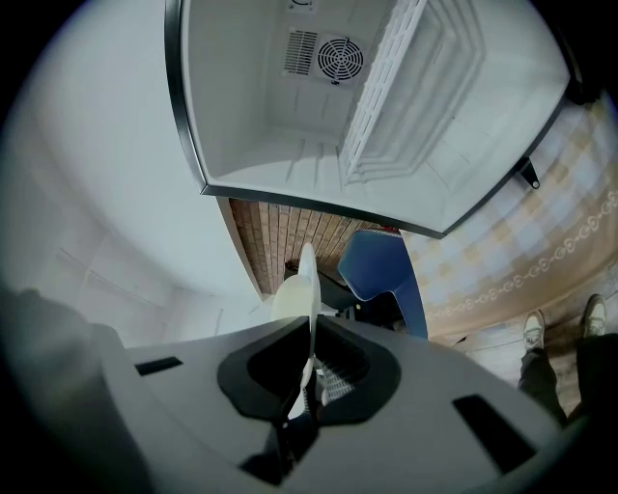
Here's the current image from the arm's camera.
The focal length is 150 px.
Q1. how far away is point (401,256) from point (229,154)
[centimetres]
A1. 69.4

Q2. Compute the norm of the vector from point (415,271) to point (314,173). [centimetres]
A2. 35.2

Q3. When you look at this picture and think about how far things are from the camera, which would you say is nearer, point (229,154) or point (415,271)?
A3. point (229,154)

